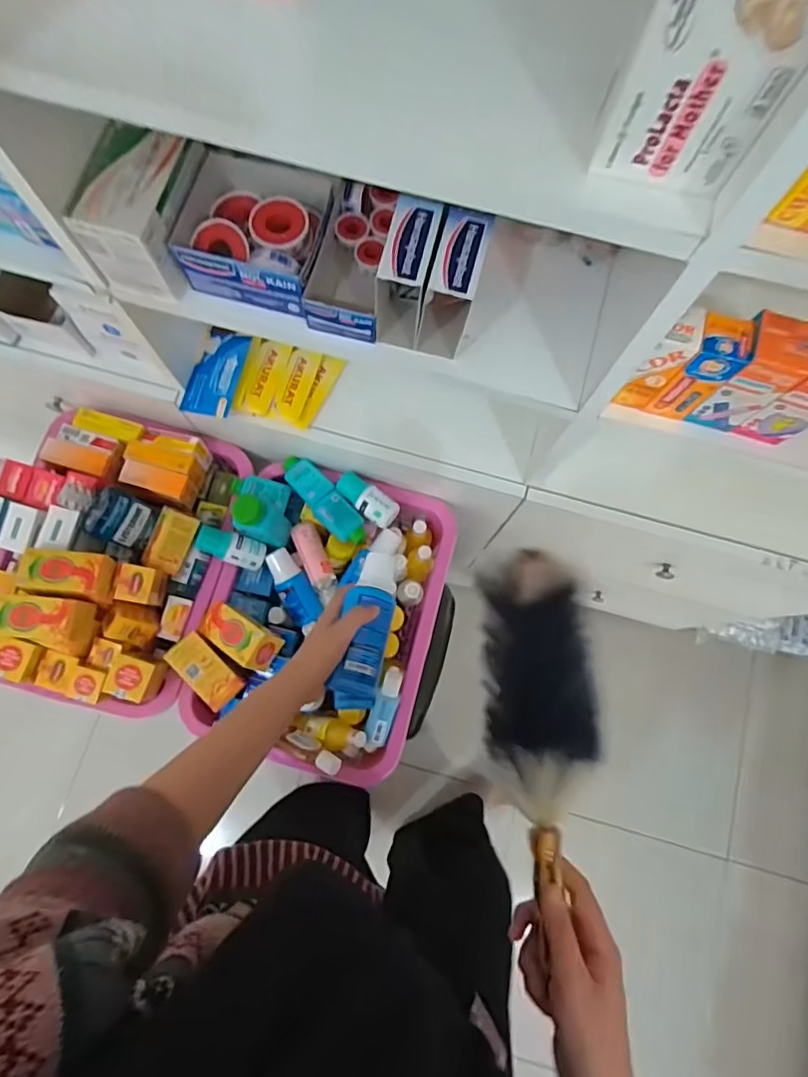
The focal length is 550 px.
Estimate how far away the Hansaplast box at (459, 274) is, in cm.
49.8
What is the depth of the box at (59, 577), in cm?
69.4
